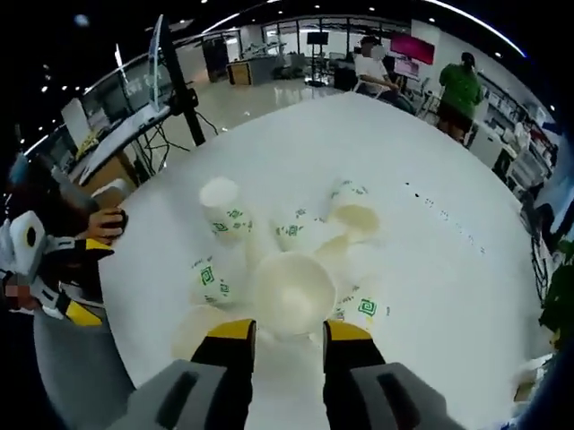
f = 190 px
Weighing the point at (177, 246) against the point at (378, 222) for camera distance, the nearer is the point at (378, 222).
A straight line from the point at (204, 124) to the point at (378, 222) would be 2724 mm long.
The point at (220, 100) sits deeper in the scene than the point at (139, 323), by 2553 mm.
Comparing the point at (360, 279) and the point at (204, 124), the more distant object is the point at (204, 124).
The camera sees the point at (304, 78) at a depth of 3463 mm.
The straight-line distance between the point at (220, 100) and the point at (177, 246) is 3647 mm.
